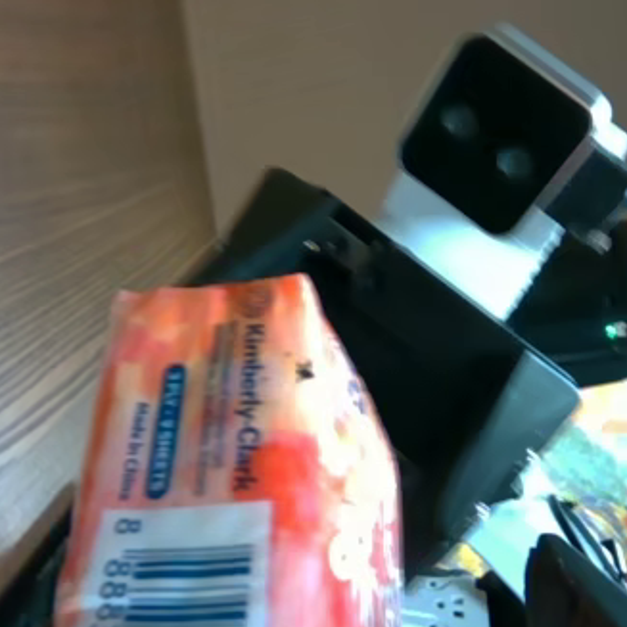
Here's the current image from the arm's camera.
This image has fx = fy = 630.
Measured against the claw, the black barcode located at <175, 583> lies left.
